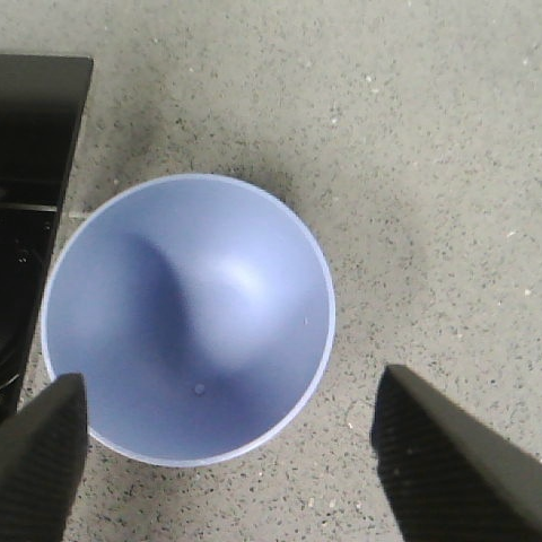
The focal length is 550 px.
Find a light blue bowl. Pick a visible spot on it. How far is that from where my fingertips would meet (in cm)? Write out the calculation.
Where the fingertips would meet: pixel (239, 409), depth: about 11.7 cm
Light blue bowl: pixel (190, 296), depth: about 34.4 cm
Ahead = object depth - fingertip depth = 34.4 - 11.7 = 22.7 cm
Right of the fingertips: about -2.9 cm
Down from the fingertips: about -0.9 cm
Distance = sqrt(ahead^2 + right^2 + down^2) = sqrt(22.7^2 + (-2.9)^2 + (-0.9)^2) = 22.9 cm
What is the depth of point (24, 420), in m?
0.09
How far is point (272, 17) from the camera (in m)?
0.42
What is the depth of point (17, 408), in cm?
34.5
